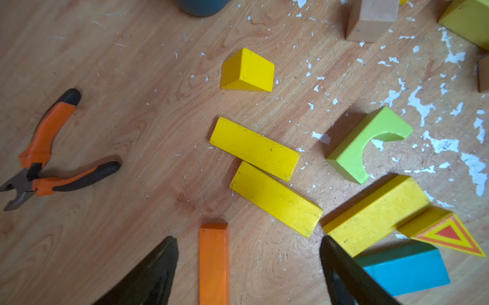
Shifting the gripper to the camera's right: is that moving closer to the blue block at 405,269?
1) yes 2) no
1) yes
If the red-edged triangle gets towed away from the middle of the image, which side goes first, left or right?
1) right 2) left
1) right
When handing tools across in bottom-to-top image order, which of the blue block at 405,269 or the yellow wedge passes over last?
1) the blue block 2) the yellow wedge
2) the yellow wedge
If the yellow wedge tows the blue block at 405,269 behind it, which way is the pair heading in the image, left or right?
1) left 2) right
1) left
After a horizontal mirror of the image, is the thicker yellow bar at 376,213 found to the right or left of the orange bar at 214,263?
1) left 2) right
1) left
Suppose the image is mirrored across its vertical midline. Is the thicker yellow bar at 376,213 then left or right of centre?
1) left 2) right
1) left
